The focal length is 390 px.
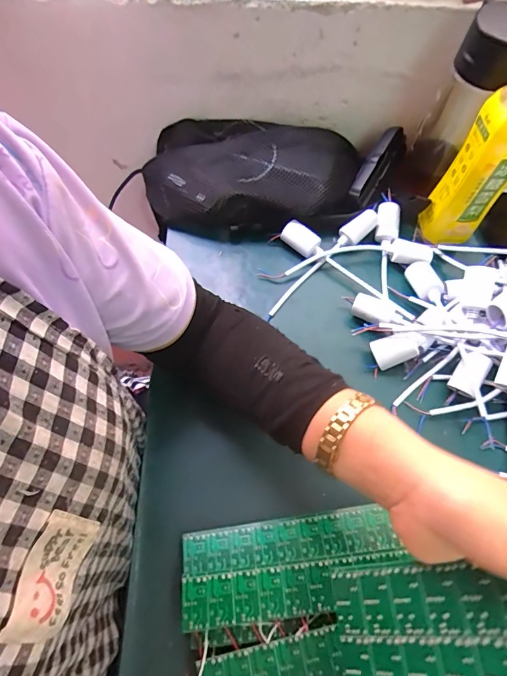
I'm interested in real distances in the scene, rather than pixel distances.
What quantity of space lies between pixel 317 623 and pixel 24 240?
1.121 feet

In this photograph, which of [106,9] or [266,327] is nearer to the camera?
[266,327]

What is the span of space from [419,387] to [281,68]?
40.3cm

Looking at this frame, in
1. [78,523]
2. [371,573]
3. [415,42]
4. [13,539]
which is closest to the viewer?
[13,539]

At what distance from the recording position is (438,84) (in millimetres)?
430

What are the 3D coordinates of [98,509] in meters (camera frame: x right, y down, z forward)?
(-0.093, 0.103, 0.232)

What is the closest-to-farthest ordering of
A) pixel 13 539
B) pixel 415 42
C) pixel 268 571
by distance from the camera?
pixel 13 539 → pixel 268 571 → pixel 415 42

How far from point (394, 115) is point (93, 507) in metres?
0.532

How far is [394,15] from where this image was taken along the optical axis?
15.84 inches

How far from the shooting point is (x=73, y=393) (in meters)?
0.220

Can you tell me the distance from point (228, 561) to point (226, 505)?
49mm

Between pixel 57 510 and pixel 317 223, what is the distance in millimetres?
410

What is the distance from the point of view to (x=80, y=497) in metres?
0.218

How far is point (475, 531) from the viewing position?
191 millimetres

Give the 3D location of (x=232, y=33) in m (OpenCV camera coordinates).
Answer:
(-0.023, -0.336, 0.429)

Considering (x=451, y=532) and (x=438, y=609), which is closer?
(x=451, y=532)

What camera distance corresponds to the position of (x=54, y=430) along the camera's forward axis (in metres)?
0.210

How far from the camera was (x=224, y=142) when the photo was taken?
496 mm

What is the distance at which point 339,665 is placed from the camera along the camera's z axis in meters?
0.292

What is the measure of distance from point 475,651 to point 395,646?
4.4 cm

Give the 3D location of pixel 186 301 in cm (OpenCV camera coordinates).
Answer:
(-5.4, -2.9, 31.1)

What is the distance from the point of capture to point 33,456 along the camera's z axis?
200 millimetres
